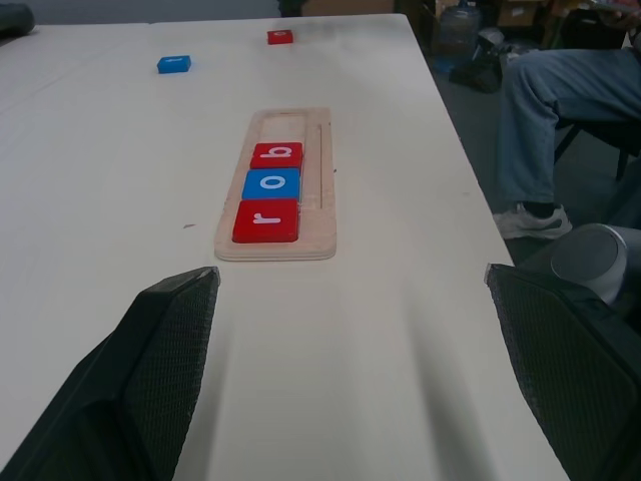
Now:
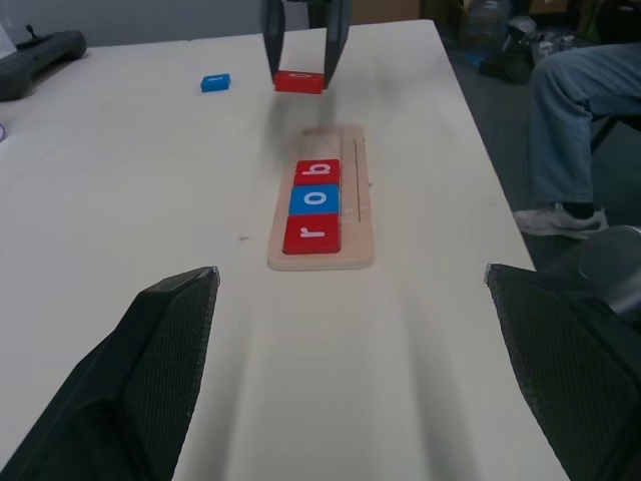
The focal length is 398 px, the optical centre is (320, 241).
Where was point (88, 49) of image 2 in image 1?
[36, 26]
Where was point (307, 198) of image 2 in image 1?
[264, 182]
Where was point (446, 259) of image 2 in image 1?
[416, 250]
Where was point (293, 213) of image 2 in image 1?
[247, 198]
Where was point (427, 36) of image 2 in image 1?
[399, 28]
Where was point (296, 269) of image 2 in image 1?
[247, 259]
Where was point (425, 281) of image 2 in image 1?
[392, 273]
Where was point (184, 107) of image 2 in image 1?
[137, 88]
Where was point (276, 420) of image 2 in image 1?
[211, 438]
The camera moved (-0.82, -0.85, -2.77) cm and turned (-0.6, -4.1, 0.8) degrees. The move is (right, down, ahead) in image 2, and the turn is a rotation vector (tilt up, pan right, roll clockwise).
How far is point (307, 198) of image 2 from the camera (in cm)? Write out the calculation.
Same point in image 1: (264, 182)
Lens distortion: small
Without the rotation = (264, 182) rotated by (0.6, 4.1, -0.8) degrees = (292, 179)
Parallax in y = 179 - 198 = -19 px
Pixels from centre = 179 - 241 = -62 px
Depth = (focal length * move down - pixels from centre * move ahead) / parallax = (398 * (-0.85) - (-62) * (-2.77)) / (-19) = (-338.3 - 171.74) / (-19) = -510.04 / (-19) = 26.8 cm
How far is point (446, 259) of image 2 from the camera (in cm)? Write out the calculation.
Same point in image 1: (416, 250)
Lens distortion: small
Without the rotation = (416, 250) rotated by (0.6, 4.1, -0.8) degrees = (447, 244)
Parallax in y = 244 - 259 = -15 px
Pixels from centre = 244 - 241 = 3 px
Depth = (focal length * move down - pixels from centre * move ahead) / parallax = (398 * (-0.85) - 3 * (-2.77)) / (-15) = (-338.3 - (-8.31)) / (-15) = -329.99 / (-15) = 22.0 cm
